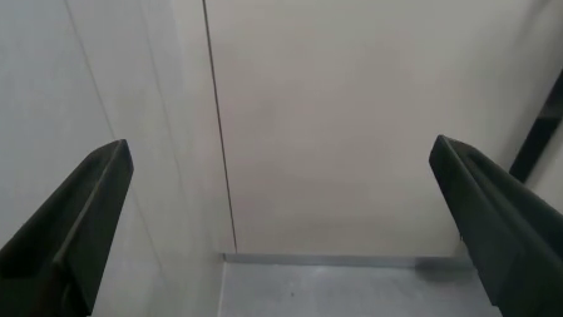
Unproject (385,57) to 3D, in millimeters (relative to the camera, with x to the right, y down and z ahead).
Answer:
(118, -116, 480)

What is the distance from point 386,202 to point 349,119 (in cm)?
17.9

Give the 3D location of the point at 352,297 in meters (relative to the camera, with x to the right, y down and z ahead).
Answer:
(0.129, 0.253, 0.748)

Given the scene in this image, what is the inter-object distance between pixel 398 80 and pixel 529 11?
0.144 m

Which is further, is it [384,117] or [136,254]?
[384,117]

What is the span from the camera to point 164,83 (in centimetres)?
40.8

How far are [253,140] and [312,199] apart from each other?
0.501ft

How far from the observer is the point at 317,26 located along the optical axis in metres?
0.455

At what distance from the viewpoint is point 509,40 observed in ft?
1.528

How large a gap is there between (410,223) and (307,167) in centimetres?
21.0

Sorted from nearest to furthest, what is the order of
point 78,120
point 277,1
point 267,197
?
point 78,120, point 277,1, point 267,197

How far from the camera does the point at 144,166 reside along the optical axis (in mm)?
343

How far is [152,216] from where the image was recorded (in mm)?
359

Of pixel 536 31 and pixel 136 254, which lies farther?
pixel 536 31

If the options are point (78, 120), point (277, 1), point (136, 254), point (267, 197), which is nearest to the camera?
point (78, 120)

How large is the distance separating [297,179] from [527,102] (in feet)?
1.011

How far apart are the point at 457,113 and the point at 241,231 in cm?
37.8

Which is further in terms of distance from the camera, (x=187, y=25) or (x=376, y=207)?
(x=376, y=207)

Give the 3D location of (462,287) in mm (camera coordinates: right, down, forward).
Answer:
(332, 239, 772)

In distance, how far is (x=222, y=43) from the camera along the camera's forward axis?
46.2 centimetres

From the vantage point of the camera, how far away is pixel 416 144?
56.9cm

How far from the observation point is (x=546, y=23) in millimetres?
452

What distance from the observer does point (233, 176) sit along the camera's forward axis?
60.1 centimetres
